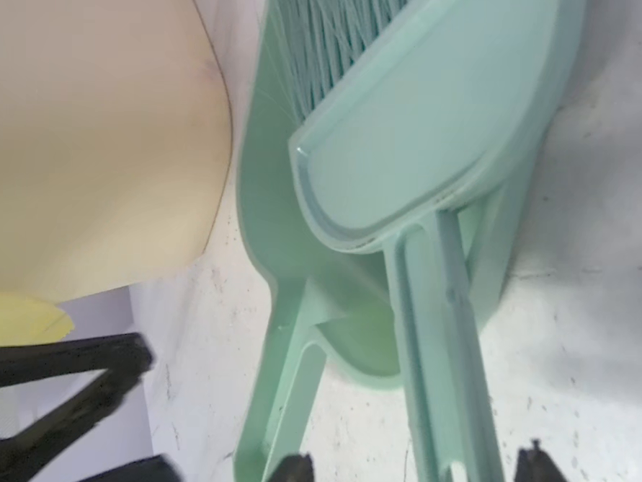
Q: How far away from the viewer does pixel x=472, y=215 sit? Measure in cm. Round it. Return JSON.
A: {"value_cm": 12}
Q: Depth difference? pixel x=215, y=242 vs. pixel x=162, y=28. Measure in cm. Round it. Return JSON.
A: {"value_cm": 7}
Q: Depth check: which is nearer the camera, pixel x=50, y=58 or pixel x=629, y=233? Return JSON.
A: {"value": "pixel x=629, y=233"}
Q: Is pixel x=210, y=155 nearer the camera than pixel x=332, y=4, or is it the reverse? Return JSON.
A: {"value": "pixel x=332, y=4"}
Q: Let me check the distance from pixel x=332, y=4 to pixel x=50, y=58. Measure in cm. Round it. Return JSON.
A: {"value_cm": 17}
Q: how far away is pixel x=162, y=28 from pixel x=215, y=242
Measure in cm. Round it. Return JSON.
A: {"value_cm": 14}
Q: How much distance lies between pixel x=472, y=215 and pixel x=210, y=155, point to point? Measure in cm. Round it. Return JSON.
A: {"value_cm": 22}
